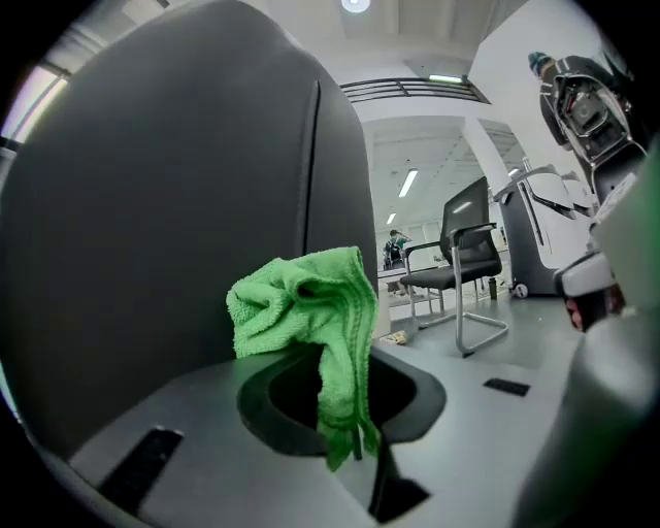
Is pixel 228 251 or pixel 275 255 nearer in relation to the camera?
pixel 228 251

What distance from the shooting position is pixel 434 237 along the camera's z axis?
5.562m

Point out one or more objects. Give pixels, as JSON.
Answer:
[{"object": "cloth", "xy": [310, 310]}]

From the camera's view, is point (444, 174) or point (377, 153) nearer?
point (377, 153)

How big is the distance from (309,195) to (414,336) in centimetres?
122.7

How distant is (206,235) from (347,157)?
183 millimetres

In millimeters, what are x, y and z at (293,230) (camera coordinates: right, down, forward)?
(-28, -23, 108)

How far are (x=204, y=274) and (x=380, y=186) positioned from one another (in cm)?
438.7

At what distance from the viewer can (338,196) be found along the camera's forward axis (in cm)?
16.0

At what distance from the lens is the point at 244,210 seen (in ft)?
0.266

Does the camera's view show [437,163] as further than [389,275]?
Yes

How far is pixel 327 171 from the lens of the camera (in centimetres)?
14.0

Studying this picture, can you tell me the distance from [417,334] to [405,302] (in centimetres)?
58.5

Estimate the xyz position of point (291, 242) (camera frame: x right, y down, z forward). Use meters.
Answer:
(-0.030, -0.014, 0.111)

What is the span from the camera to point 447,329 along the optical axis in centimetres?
95.1

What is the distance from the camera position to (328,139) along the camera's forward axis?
140mm

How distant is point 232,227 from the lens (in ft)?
0.249

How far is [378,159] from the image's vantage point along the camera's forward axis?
2.725 m
